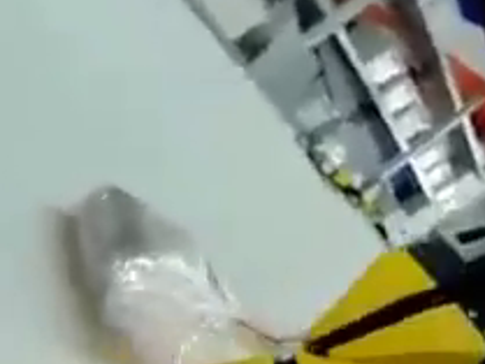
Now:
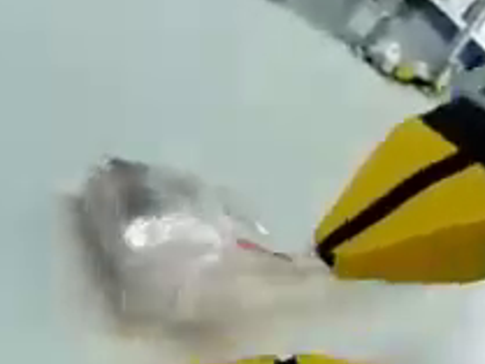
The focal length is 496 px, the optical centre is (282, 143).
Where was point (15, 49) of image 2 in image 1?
[30, 39]
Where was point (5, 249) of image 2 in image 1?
out of view
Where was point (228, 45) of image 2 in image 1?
[203, 103]
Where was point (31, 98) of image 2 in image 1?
[37, 96]
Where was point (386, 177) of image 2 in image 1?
[377, 295]
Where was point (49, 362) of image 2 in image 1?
out of view
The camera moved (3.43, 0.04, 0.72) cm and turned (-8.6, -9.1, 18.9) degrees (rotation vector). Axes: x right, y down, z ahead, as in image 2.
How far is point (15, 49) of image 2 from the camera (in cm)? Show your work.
Match in image 1: (30, 39)
Lens distortion: too large to triangulate
Depth ≈ 24.4 cm
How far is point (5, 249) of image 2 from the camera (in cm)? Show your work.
Match in image 1: out of view, so can't triangulate
Depth ≈ 13.4 cm
